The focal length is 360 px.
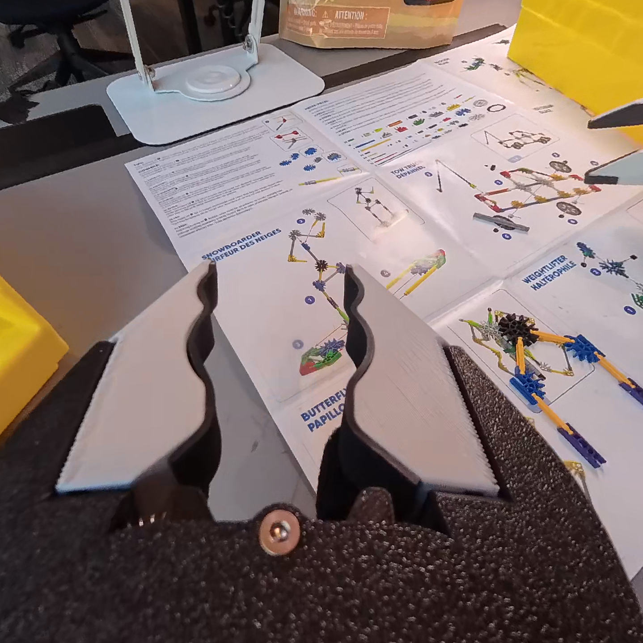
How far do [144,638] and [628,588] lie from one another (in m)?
0.07

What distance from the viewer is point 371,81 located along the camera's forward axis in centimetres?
42.1

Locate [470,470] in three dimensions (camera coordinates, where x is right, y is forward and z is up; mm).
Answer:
(26, 69, -26)

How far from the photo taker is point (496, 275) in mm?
270

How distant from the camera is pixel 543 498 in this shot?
0.217ft

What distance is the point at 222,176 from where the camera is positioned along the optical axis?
313mm

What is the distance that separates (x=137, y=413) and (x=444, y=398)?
0.07 m

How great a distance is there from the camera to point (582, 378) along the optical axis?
231mm

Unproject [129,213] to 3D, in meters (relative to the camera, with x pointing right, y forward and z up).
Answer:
(-0.165, 0.286, 0.093)

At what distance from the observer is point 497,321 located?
249 millimetres

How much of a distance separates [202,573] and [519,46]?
0.59 metres

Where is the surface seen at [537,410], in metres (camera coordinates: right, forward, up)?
(0.119, 0.219, -0.049)

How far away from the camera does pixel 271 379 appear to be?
0.22 meters

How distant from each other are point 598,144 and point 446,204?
17.8 cm

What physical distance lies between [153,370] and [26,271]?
252 mm

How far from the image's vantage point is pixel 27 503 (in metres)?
0.06

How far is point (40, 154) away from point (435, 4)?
0.48m

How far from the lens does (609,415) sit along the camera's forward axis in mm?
220
